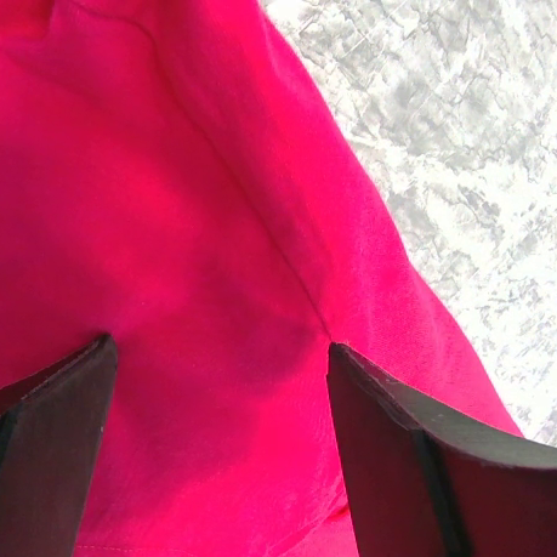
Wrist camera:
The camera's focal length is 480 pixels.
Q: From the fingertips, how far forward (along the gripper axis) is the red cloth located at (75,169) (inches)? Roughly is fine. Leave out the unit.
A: 1
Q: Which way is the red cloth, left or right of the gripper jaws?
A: left
